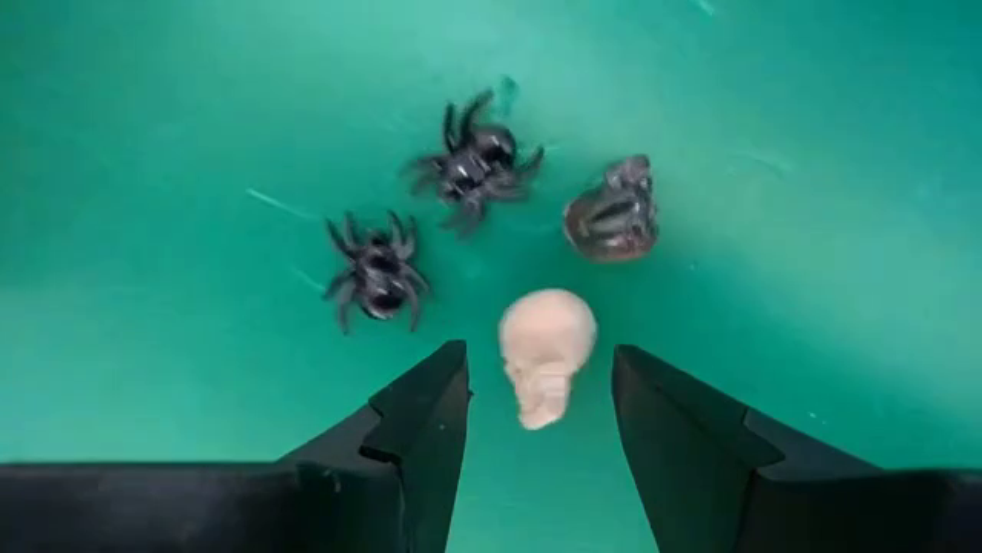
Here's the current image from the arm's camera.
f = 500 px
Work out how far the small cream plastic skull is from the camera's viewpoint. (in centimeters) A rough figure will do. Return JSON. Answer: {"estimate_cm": 11}
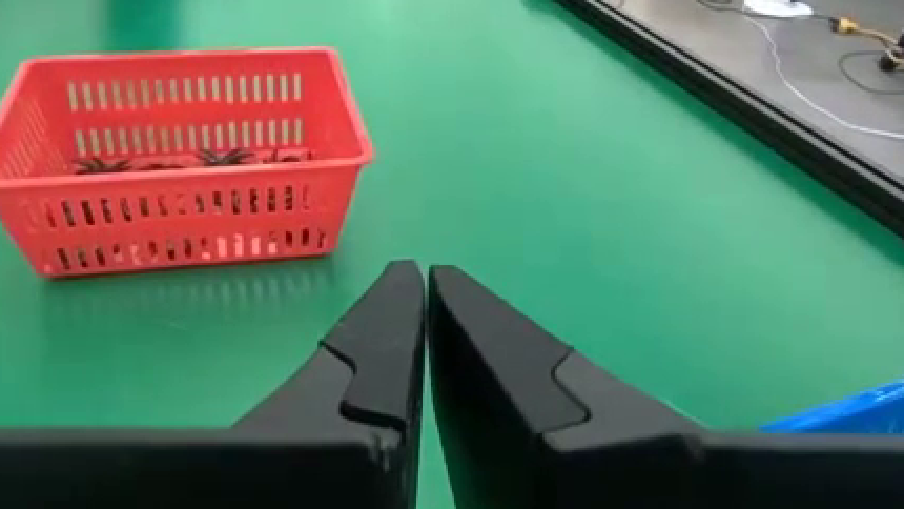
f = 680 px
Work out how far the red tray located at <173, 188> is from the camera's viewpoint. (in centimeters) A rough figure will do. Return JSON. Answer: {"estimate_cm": 27}
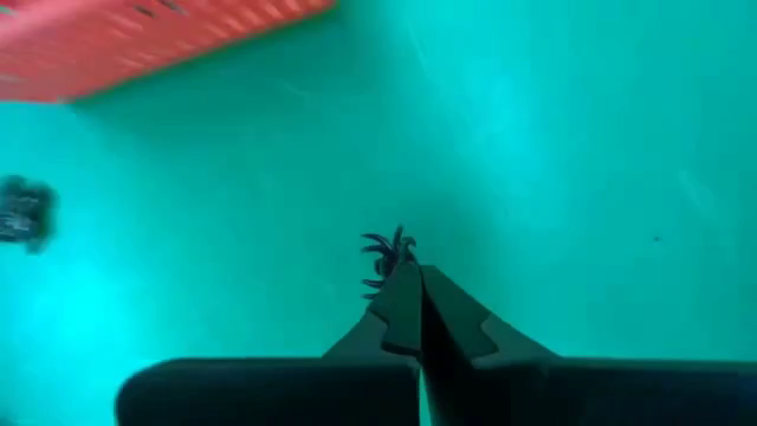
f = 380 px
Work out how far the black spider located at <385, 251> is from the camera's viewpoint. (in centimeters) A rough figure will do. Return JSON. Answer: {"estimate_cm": 13}
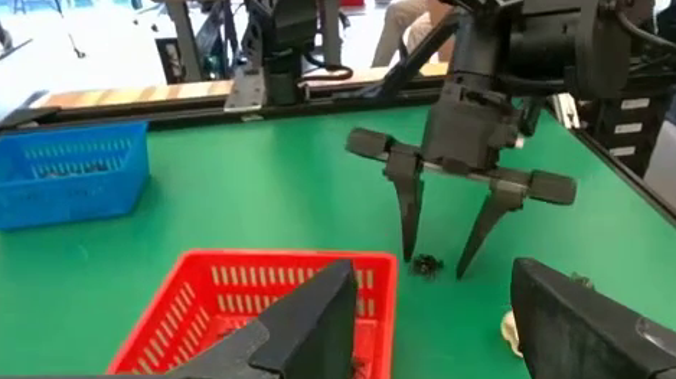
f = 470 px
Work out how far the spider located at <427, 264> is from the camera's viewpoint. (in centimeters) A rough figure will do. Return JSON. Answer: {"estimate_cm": 39}
